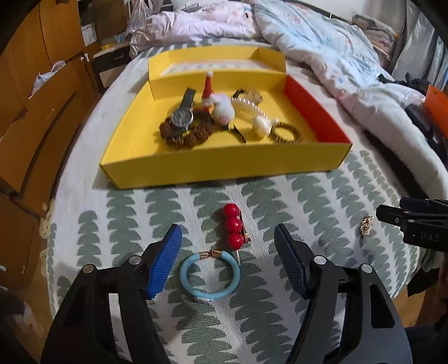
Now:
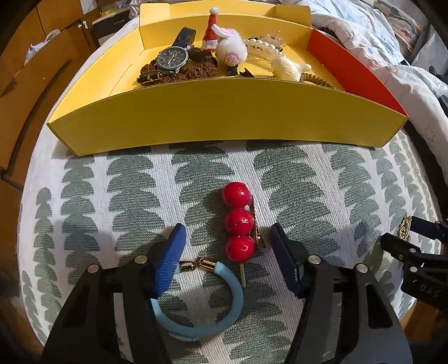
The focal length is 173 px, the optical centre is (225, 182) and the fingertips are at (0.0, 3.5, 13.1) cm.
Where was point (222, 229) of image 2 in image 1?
[224, 231]
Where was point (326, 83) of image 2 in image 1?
[293, 126]
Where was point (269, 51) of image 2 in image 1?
[250, 108]
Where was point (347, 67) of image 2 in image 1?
[312, 109]
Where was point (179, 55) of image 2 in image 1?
[186, 115]
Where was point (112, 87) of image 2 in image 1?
[137, 134]
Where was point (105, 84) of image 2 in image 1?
[132, 133]
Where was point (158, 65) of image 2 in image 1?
[172, 123]
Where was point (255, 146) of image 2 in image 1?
[242, 180]
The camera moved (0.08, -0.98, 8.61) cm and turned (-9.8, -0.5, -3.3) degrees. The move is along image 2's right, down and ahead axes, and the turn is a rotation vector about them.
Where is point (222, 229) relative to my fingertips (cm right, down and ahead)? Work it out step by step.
Match in image 1: (224, 231)
Lens distortion: small
Without the rotation = (224, 231) rotated by (9.8, 0.5, 3.3) degrees = (224, 200)
Parallax in y = 200 − 229 = -29 px
Pixels from centre = 200 − 182 = 18 px
Depth = (focal length × move down − pixels from centre × move ahead) / parallax = (173 × (-0.98) − 18 × 8.61) / (-29) = (-169.54 − 154.98) / (-29) = -324.52 / (-29) = 11.2 cm
Right of the camera = (x − centre x) × depth / focal length = (222 − 225) × 11.2 / 173 = -0.2 cm
Down from the camera = (y − centre y) × depth / focal length = (229 − 182) × 11.2 / 173 = 3.0 cm
Offset = (right, down, depth) − fingertips = (-0.2, 3.0, 11.2) − (0.0, 3.5, 13.1) = (-0.2, -0.5, -1.9) cm
Between the fingers? yes
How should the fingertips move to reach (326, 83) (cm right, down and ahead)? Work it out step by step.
Match in image 1: (293, 126)
Lens distortion: too large to triangulate
Depth by eye ≈ 15.6 cm
Right of the camera ≈ 12.1 cm
Down from the camera ≈ -11.9 cm
Offset = (right, down, depth) − fingertips = (12.1, -11.9, 15.6) − (0.0, 3.5, 13.1) = (12.1, -15.4, 2.5) cm
Between the fingers? no
